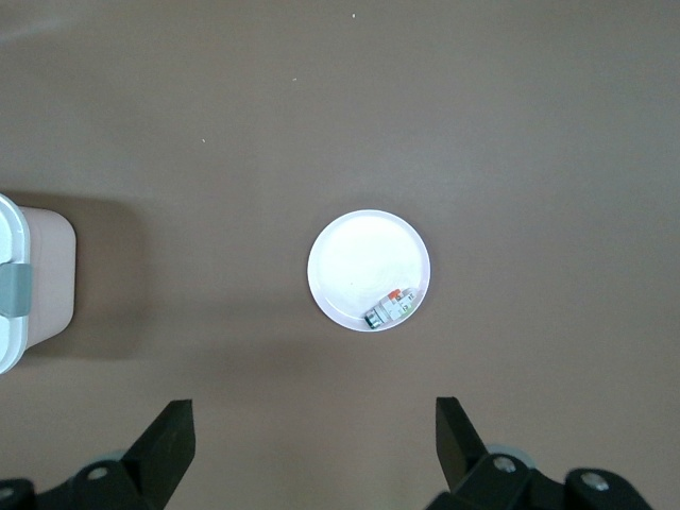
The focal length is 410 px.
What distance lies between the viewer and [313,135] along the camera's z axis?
2.056ft

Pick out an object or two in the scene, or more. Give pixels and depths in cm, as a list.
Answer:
- white plate (357, 260): 63.3 cm

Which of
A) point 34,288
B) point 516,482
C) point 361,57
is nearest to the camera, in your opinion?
point 516,482

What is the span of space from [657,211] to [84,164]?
887 mm

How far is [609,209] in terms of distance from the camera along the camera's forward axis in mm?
623

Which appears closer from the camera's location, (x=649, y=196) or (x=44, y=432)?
(x=649, y=196)

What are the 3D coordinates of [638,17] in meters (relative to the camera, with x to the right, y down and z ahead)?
(0.438, -0.354, 0.605)

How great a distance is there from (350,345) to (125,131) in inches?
19.00

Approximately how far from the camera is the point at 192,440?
15.1 centimetres

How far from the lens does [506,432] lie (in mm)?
649

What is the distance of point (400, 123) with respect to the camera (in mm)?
623

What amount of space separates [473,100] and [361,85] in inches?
6.69

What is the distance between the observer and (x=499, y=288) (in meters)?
0.635

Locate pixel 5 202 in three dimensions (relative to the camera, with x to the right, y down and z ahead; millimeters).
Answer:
(-407, -66, 492)

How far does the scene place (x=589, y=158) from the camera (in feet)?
2.032

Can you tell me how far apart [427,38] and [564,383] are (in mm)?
572

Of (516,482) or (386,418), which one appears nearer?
(516,482)

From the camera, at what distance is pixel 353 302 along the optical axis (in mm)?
638
